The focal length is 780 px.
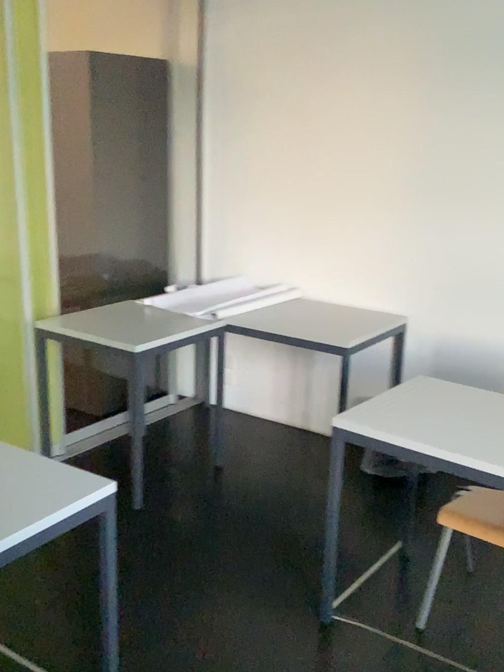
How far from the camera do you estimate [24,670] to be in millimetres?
2303

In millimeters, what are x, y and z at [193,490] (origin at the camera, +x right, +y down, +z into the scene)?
(-260, 691, 3501)

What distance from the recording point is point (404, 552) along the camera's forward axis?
302 cm

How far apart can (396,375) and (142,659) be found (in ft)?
6.36

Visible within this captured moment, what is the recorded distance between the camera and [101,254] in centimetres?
416

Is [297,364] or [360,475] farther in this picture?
[297,364]

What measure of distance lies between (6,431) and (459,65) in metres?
2.56

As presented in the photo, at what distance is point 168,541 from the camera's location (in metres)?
3.07

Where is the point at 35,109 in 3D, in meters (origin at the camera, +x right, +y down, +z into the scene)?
(-0.91, -0.95, 3.32)

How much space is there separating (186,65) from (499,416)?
2676 mm

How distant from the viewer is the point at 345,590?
9.02ft

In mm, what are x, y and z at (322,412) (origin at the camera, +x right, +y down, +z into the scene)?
(377, 407, 4148)

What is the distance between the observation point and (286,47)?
12.6 ft

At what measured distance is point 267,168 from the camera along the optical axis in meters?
4.04

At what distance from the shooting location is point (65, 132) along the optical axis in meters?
3.89

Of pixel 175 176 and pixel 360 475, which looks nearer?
pixel 360 475

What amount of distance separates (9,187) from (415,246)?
1824 mm

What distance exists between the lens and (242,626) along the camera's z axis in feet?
8.37

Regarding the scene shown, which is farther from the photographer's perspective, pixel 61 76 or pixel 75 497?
pixel 61 76

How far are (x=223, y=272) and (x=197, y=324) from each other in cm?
93

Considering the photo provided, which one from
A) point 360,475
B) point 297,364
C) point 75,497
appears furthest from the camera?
point 297,364

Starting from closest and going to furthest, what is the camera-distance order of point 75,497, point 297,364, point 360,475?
point 75,497 → point 360,475 → point 297,364

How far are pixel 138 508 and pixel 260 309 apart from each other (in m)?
1.07
